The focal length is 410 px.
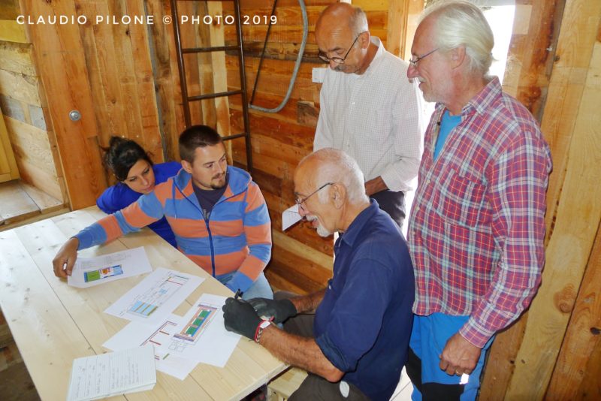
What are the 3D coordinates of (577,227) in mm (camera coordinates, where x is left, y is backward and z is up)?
(-974, -1428, -96)

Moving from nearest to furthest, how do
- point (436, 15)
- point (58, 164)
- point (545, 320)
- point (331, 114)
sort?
point (436, 15), point (545, 320), point (331, 114), point (58, 164)

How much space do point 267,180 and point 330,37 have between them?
5.01 feet

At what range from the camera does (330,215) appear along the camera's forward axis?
1.38m

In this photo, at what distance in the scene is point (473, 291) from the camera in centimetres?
134

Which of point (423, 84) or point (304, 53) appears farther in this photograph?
point (304, 53)

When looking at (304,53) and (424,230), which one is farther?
(304,53)

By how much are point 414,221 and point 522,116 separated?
493mm

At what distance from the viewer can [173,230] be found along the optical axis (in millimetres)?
2125

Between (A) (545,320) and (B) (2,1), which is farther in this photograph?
(B) (2,1)

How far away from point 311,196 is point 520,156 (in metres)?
0.63

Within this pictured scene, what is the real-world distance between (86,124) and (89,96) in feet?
0.59

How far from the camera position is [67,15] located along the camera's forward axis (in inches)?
97.0

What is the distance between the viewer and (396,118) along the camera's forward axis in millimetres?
1961

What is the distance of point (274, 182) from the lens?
10.3ft

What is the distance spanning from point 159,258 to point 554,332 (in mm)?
1678

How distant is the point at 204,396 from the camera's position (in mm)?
1146

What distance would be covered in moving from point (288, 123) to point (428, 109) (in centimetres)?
95

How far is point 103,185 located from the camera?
113 inches

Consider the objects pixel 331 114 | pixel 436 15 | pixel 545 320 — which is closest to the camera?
pixel 436 15

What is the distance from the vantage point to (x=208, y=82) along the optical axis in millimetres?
3250

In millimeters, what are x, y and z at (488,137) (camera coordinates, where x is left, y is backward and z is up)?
(-544, -1173, 183)

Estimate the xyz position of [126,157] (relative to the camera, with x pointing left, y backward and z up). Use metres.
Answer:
(0.93, -2.17, 0.23)
